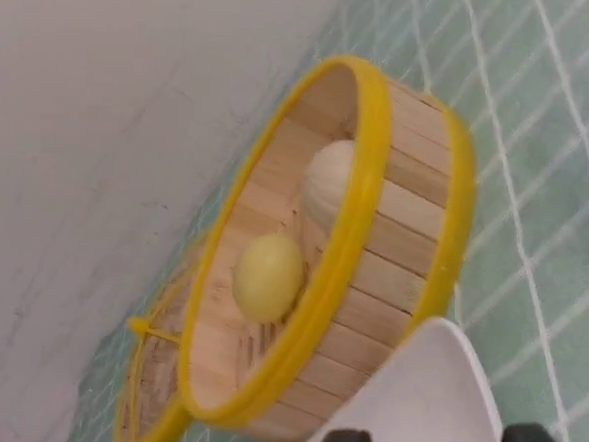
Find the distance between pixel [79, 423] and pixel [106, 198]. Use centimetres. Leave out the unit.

31

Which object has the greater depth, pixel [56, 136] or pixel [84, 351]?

pixel [84, 351]

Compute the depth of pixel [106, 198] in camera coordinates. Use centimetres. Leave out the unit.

103

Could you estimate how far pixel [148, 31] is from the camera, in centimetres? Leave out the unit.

88

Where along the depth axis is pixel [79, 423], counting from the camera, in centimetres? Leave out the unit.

114

